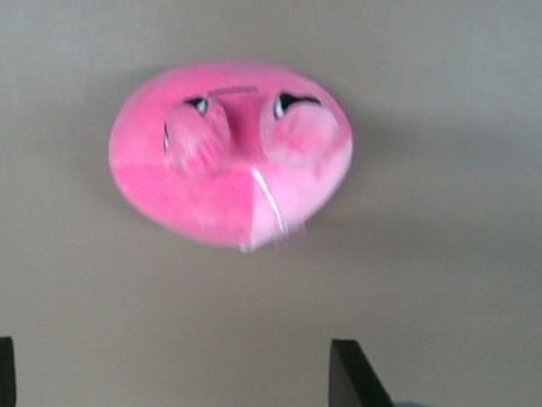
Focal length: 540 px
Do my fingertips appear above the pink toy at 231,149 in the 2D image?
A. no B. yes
A

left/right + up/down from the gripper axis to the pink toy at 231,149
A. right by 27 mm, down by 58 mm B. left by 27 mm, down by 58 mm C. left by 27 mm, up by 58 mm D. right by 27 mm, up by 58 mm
D

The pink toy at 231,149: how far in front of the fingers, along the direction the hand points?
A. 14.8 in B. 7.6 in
B

